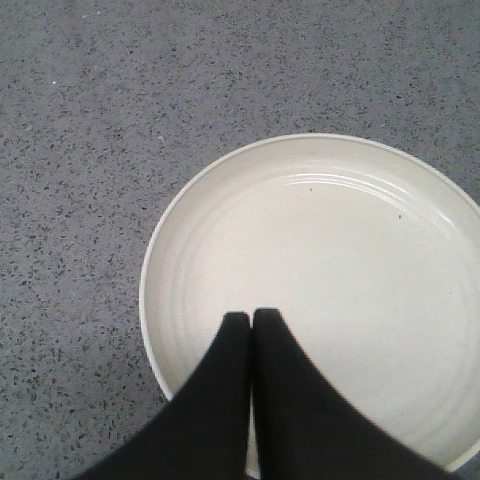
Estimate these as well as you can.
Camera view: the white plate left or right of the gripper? right
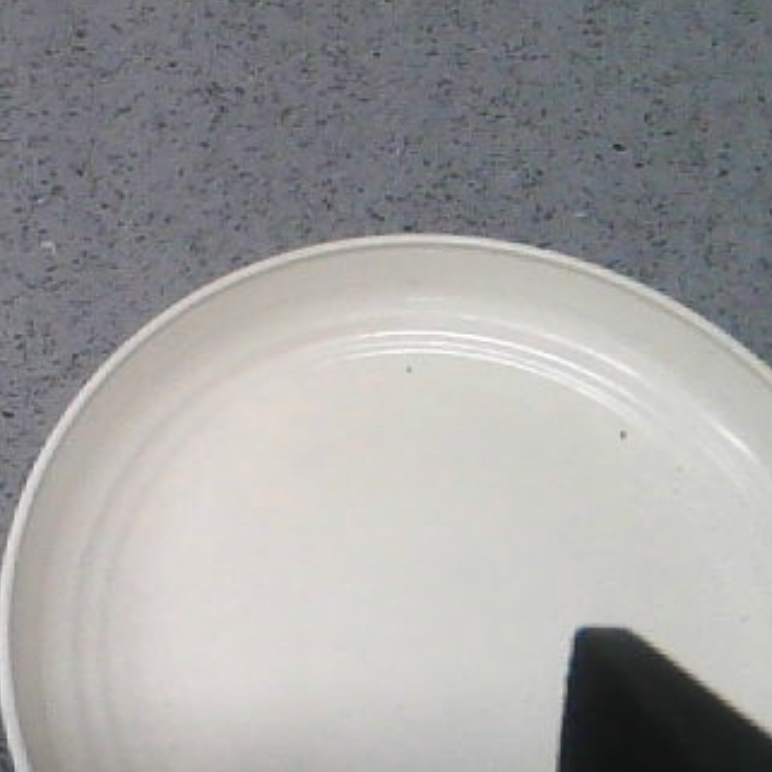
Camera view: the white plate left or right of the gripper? right
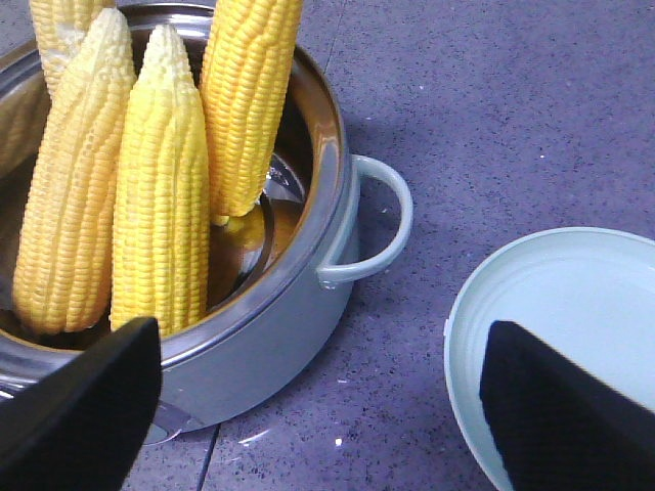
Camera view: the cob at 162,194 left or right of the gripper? left
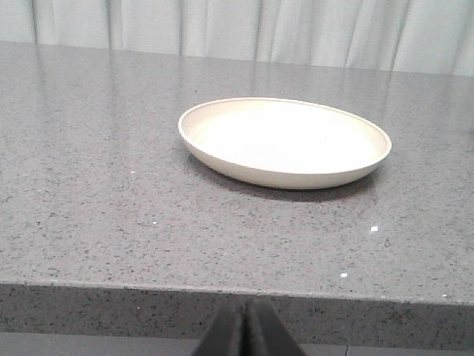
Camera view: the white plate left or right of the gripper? right
